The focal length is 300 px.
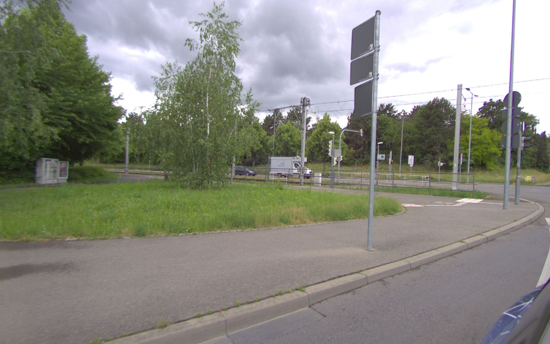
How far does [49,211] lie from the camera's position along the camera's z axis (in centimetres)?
671

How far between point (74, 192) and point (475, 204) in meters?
15.6

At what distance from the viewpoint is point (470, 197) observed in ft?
51.8

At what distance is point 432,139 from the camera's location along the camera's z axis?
6106 centimetres

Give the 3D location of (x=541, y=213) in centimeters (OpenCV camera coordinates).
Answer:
(845, 126, 938)

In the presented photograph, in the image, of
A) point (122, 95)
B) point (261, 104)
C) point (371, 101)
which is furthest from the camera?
point (122, 95)

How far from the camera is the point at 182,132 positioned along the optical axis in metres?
13.7

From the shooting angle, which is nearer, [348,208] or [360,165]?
[348,208]

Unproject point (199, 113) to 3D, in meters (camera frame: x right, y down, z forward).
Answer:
(-3.37, -2.51, 13.18)

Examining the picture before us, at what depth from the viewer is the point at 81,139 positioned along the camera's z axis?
19020 mm

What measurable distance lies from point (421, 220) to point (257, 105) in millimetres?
8435

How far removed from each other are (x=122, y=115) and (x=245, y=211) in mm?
21563

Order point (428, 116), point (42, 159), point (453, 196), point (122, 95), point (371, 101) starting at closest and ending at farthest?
point (371, 101) → point (453, 196) → point (42, 159) → point (122, 95) → point (428, 116)

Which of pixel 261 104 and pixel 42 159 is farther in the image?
pixel 42 159

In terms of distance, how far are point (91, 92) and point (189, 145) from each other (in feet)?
54.0

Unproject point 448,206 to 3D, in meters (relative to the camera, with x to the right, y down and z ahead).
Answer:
(6.72, 1.28, 11.46)

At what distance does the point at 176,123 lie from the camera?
12.7 metres

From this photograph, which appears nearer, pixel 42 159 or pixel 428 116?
pixel 42 159

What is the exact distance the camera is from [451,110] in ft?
199

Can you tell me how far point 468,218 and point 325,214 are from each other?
403 cm

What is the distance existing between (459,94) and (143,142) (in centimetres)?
2276

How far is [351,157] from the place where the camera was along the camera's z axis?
71125 mm

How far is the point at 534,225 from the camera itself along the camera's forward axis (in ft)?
25.6
